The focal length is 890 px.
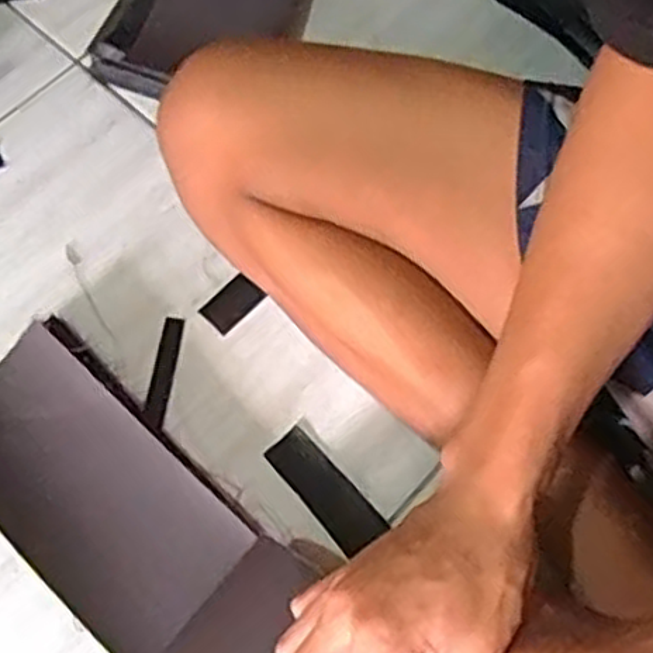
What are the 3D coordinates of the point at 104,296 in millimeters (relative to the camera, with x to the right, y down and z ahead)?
(-147, -20, 587)

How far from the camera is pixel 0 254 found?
0.599m

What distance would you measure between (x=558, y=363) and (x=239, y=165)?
0.217 metres

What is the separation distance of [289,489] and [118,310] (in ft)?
0.535

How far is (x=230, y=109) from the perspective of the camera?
50.3 cm

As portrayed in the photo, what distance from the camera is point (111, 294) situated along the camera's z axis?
1.931 feet

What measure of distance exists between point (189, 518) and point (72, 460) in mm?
82

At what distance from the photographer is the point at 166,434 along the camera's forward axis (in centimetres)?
55.3

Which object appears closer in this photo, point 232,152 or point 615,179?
point 615,179

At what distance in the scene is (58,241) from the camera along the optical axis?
603mm

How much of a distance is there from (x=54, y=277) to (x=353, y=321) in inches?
8.45

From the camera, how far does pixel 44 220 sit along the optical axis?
607mm

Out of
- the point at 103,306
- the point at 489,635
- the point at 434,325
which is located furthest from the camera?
the point at 103,306

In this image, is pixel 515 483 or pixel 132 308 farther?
pixel 132 308

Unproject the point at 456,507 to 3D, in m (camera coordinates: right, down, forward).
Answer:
(0.057, 0.079, 0.390)

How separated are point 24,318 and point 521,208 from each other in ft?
1.062

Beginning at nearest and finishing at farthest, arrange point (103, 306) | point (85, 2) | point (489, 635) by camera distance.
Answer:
point (489, 635) → point (103, 306) → point (85, 2)

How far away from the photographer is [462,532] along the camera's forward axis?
0.382 meters

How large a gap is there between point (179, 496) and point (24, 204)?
9.21 inches

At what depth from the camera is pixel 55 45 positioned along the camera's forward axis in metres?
0.667

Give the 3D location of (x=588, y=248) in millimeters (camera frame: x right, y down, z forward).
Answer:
(115, -34, 391)

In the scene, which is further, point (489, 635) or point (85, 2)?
point (85, 2)

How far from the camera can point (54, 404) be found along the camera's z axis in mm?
555
